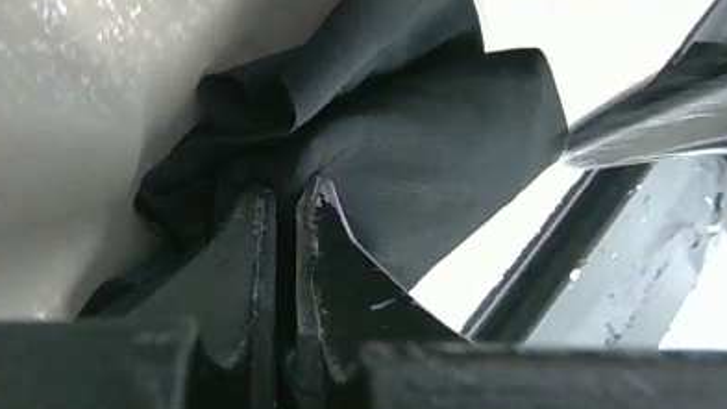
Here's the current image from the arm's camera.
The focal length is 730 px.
can u tell if the dark fabric at (x=428, y=130) is left or right of gripper
Options: right | left
-> right
How far back from the lens is the dark fabric at (x=428, y=130)?
Options: 15 cm | 10 cm
-> 15 cm
